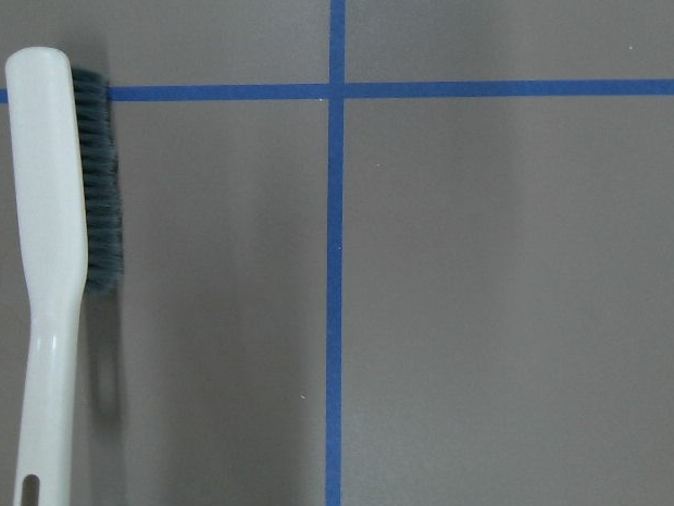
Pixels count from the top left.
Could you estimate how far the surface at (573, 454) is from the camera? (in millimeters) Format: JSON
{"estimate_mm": 317}
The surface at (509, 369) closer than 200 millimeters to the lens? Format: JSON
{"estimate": false}
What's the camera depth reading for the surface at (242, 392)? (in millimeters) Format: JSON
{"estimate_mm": 329}
